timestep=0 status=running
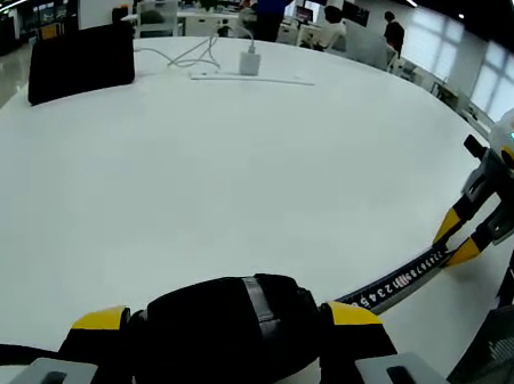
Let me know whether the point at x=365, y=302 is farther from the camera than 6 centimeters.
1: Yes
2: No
1: Yes
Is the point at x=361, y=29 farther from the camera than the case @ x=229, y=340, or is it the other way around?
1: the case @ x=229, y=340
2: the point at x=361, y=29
2: the point at x=361, y=29
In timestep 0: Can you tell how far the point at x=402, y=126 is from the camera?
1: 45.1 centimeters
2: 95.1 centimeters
1: 45.1 centimeters
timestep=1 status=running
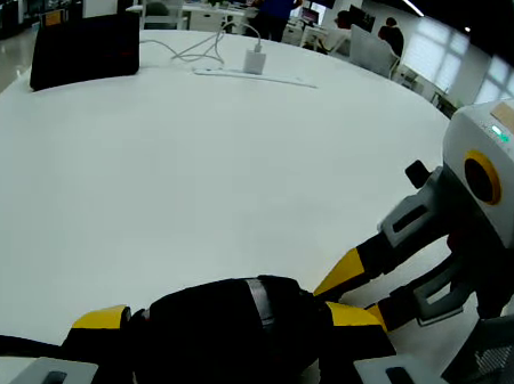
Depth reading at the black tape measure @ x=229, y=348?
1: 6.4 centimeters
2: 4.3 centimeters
1: 6.4 centimeters
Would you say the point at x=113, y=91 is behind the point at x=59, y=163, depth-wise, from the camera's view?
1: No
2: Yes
2: Yes
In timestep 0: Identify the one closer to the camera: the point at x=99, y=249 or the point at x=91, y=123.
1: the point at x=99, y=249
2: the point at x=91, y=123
1: the point at x=99, y=249
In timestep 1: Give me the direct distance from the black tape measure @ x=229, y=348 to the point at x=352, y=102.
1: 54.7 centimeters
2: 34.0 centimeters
1: 54.7 centimeters
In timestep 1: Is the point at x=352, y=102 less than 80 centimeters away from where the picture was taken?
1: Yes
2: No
1: Yes
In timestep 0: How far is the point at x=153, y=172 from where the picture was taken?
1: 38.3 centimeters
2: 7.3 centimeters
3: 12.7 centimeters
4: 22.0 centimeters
4: 22.0 centimeters
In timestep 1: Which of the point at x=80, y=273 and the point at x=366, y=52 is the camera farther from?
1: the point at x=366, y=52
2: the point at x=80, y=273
1: the point at x=366, y=52
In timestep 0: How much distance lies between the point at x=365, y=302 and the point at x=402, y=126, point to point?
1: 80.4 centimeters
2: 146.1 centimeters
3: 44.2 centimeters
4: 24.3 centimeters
3: 44.2 centimeters
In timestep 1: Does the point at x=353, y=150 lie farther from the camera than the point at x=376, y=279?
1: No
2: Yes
2: Yes
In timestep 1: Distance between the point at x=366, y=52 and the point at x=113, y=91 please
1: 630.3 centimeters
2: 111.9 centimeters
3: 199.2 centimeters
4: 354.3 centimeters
3: 199.2 centimeters
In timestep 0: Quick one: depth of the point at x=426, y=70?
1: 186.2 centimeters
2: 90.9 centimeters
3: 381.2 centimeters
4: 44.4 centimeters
3: 381.2 centimeters
